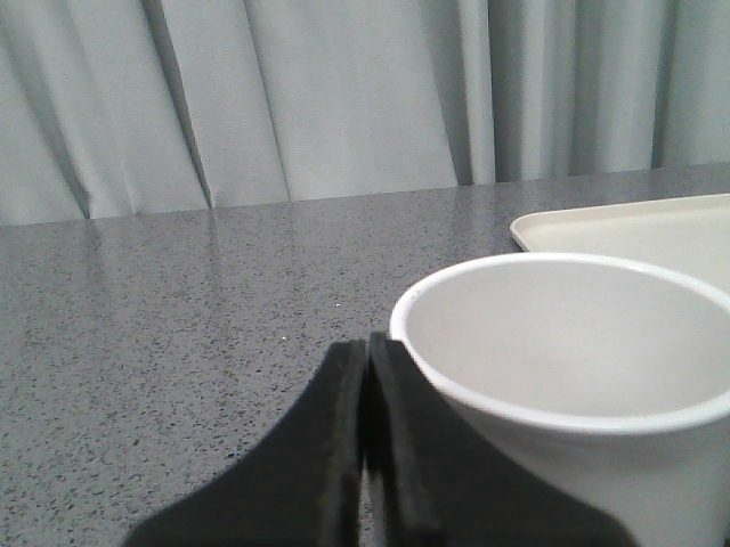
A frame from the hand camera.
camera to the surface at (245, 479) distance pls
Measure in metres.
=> The surface at (245, 479) sits about 0.068 m away.
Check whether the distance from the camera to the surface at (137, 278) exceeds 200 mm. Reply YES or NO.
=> YES.
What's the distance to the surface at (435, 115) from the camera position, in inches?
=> It's about 23.4 in away.
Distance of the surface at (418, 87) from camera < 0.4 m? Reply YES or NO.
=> NO.
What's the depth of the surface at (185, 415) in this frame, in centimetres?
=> About 27.0 cm from the camera.
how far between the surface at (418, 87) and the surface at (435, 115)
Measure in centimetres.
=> It comes to 3.5 cm.
